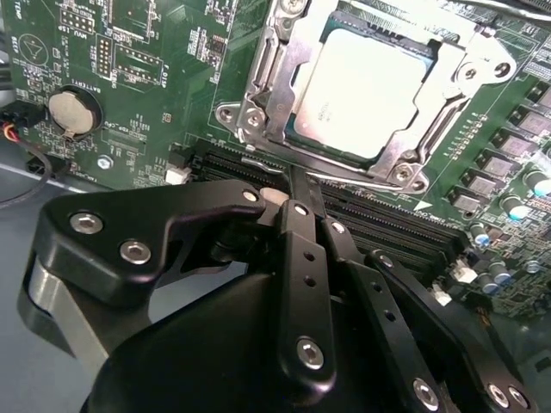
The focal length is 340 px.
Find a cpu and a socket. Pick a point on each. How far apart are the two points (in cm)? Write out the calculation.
Cpu: pixel (365, 81), depth ≈ 12.8 cm
Socket: pixel (258, 89), depth ≈ 13.7 cm
Gap in the image plane ≈ 4.1 cm
Depth gap = 13.7 - 12.8 = 0.9 cm
Distance = √(gap in the image plane² + depth gap²) = √(4.1² + 0.9²) = 4.2 cm
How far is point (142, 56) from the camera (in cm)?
14.0
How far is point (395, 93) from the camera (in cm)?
13.1
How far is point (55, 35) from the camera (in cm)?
13.9
